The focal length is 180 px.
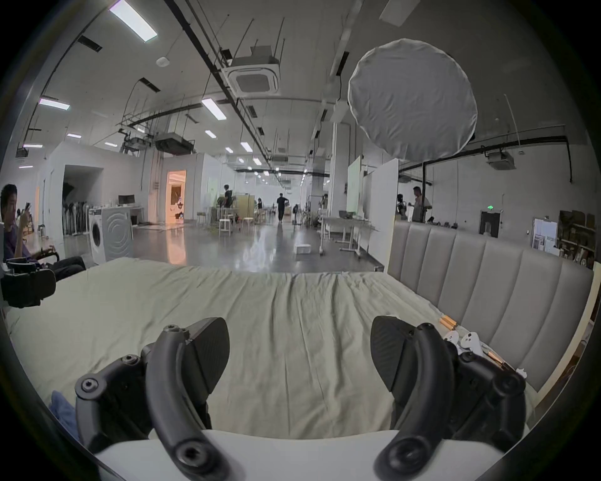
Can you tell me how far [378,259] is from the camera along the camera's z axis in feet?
9.57

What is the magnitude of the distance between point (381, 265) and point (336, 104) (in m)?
3.73

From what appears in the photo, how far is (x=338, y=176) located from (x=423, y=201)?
488.3cm

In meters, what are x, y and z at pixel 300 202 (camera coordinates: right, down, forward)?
(-0.021, -1.605, 7.386)

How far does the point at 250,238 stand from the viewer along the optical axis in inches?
178.96

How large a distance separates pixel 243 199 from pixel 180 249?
4256mm

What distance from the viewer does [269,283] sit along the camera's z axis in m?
0.86

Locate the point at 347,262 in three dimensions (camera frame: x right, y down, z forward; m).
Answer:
(0.809, 0.376, 2.994)

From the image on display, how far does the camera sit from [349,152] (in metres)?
5.59

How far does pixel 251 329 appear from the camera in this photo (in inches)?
19.41

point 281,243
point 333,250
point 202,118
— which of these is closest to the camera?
point 333,250

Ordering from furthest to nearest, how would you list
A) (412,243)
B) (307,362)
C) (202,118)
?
(202,118) → (412,243) → (307,362)

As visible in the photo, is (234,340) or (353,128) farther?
(353,128)

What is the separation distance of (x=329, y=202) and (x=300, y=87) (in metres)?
4.11

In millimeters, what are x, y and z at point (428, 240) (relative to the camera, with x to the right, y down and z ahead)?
(606, -4, 701)

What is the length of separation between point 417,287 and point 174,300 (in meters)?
1.10

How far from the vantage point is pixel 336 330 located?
51.5cm

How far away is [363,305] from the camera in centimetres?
67.7

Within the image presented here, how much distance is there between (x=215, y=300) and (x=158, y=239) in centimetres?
455.2

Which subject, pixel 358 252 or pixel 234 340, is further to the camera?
pixel 358 252

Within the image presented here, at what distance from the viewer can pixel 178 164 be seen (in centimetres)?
589.4

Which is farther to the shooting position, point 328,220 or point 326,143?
point 326,143

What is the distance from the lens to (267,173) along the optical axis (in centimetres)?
726.4
